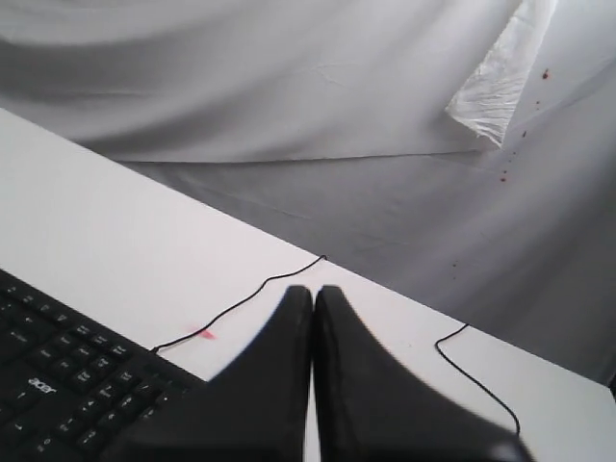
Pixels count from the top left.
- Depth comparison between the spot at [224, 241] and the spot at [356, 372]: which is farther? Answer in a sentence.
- Of the two, the spot at [224, 241] and the spot at [356, 372], the farther is the spot at [224, 241].
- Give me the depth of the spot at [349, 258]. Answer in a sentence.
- The distance between the lens and the spot at [349, 258] is 1.322 metres.
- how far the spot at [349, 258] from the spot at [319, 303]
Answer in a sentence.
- The distance of the spot at [349, 258] from the spot at [319, 303] is about 1.228 metres.
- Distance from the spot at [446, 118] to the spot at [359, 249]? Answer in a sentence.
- Measured point to point, the spot at [359, 249] and the spot at [446, 118] are 0.412 metres apart.
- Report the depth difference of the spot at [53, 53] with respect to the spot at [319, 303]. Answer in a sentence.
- The range offset of the spot at [53, 53] beyond the spot at [319, 303] is 1.222 metres.
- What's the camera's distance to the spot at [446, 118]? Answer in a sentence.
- The range from the camera to the spot at [446, 118] is 1.139 metres.
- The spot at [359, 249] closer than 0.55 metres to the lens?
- No.
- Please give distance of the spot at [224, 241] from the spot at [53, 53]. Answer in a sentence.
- The straight-line distance between the spot at [224, 241] and the spot at [53, 53] is 0.980 metres.
